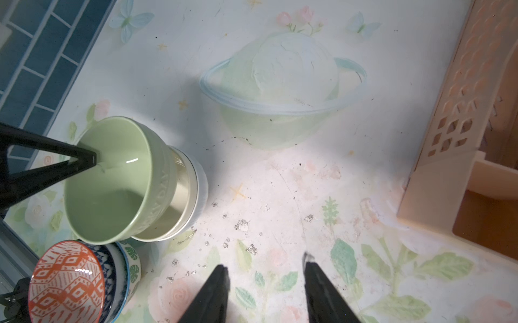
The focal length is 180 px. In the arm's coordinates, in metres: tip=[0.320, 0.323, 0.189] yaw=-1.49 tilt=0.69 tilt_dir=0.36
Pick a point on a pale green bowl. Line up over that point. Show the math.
Pale green bowl: pixel (119, 195)
Where the gripper would land: (288, 229)
Error right in the picture ≈ -0.187 m
Error up in the picture ≈ 0.040 m
Picture right, in the arm's axes = (cos(yaw), sin(yaw)) = (cos(-1.49), sin(-1.49)) = (0.081, -0.997)
Picture up, in the arm's axes = (-sin(yaw), cos(yaw)) = (0.997, 0.081)
Move = error right × picture right + error up × picture up = -0.187 × (0.081, -0.997) + 0.040 × (0.997, 0.081) = (0.025, 0.190) m
Goal = tip + move = (0.320, 0.323) + (0.025, 0.190) = (0.345, 0.513) m
Distance to move = √(0.025² + 0.190²) = 0.192 m
Lined up before the move (within 0.02 m)? 0.192 ≥ 0.02, so no
